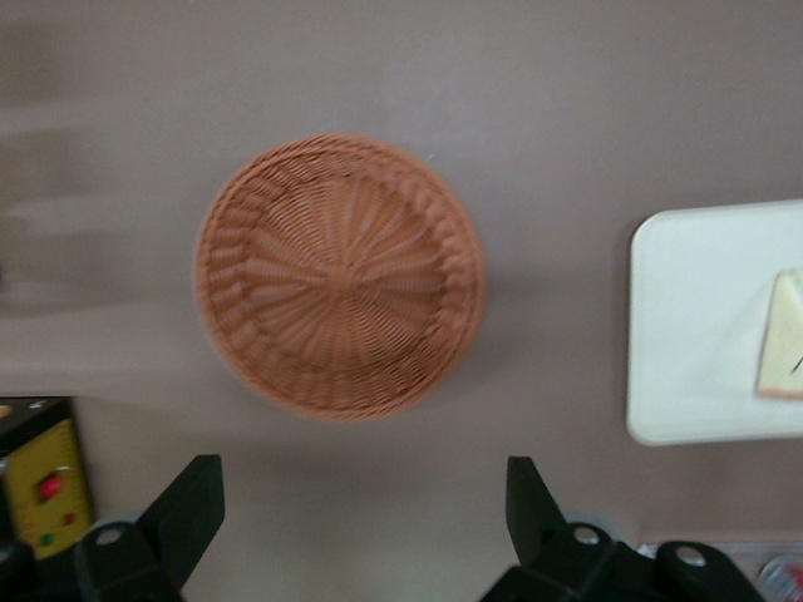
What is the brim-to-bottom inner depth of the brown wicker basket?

0.046 meters

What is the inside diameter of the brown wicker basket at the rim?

0.274 meters

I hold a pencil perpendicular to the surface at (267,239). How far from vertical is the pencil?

7°

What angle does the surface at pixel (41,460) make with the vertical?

2°

